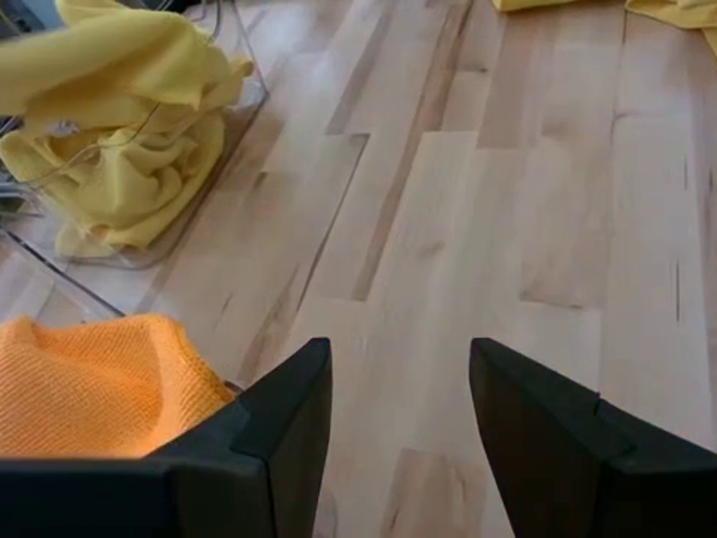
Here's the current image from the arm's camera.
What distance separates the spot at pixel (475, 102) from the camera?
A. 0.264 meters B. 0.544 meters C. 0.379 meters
C.
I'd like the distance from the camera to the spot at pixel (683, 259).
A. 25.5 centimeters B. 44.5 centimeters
A.
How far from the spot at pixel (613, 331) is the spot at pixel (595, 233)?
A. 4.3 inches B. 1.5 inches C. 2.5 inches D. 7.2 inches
C.
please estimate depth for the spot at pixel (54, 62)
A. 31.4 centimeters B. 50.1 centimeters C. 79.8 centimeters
A.
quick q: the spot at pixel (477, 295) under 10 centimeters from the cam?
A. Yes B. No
B.
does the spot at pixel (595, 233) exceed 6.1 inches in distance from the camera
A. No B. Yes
B.
